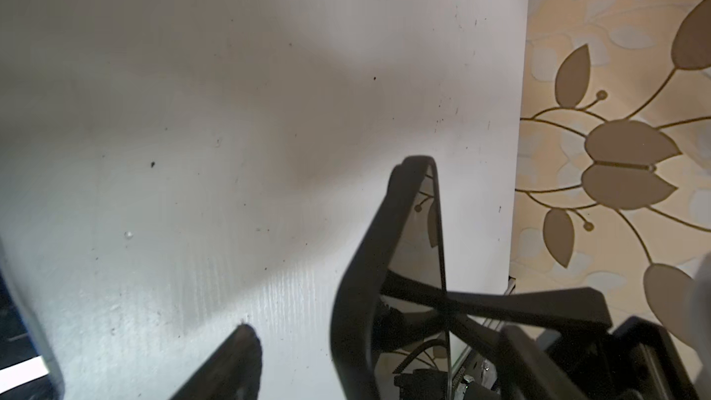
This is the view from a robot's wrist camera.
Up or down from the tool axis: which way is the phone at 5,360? down
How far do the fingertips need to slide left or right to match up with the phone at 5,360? left by 12.6 cm
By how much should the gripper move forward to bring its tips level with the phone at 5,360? 1.1 cm
